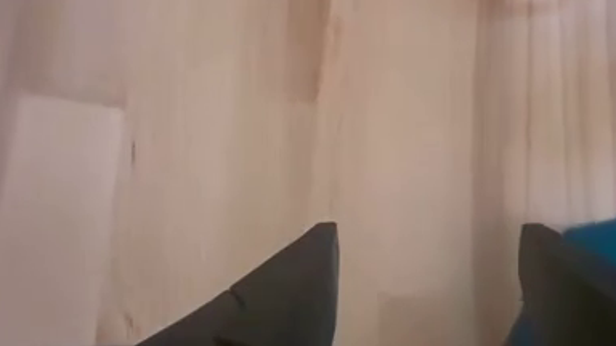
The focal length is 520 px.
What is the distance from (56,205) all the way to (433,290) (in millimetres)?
199

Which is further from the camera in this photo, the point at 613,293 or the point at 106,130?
the point at 106,130

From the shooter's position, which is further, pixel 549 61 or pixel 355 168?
pixel 549 61

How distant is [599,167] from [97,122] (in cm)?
34.1

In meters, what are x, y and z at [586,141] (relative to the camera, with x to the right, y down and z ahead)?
(0.212, -0.024, 0.369)

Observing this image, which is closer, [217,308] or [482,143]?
[217,308]

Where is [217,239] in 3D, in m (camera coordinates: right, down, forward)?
(-0.042, 0.032, 0.259)

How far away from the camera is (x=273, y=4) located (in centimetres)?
28.4

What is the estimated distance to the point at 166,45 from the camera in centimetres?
26.0

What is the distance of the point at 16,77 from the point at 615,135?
0.396 meters

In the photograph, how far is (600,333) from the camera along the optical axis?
6.9 cm

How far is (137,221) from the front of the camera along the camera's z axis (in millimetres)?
246

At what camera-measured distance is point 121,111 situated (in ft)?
0.819

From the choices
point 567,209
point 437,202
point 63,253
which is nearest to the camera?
point 63,253

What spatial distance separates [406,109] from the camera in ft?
1.016

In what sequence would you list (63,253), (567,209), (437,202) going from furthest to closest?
(567,209), (437,202), (63,253)

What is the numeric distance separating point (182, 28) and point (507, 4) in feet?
0.750

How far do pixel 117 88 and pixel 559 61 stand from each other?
0.302m

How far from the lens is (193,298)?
25.2cm

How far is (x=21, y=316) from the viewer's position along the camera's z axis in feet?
0.744

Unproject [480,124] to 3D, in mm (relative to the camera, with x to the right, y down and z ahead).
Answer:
(114, -32, 331)

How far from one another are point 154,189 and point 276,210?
5.9 centimetres

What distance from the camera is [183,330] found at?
2.55 inches
